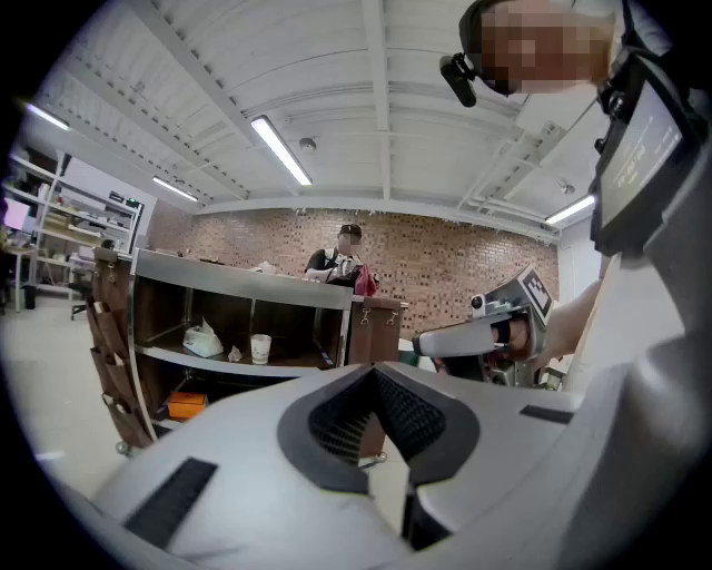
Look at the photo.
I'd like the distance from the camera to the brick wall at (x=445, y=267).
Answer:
240.7 centimeters
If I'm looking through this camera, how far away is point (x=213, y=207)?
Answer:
293.3 centimeters
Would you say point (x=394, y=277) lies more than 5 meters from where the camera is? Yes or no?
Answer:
No
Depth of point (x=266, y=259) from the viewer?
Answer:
267.7 centimeters
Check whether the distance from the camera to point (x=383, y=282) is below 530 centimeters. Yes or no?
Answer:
Yes
